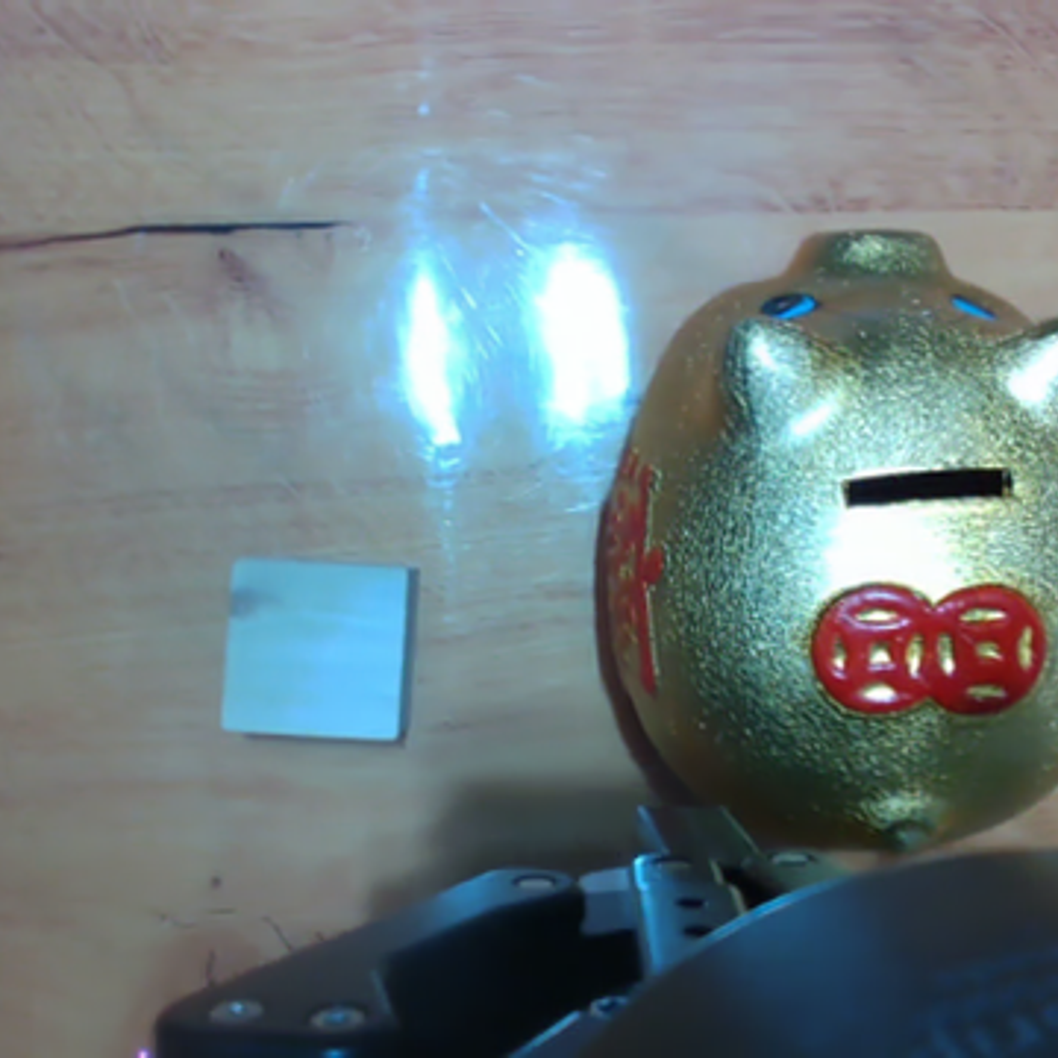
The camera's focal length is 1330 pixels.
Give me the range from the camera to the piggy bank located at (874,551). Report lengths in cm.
Approximately 29.8 cm.

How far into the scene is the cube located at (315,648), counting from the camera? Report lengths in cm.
Approximately 37.5 cm.

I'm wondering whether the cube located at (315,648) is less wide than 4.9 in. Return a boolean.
True

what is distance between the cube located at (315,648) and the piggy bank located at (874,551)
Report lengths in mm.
Approximately 156 mm.

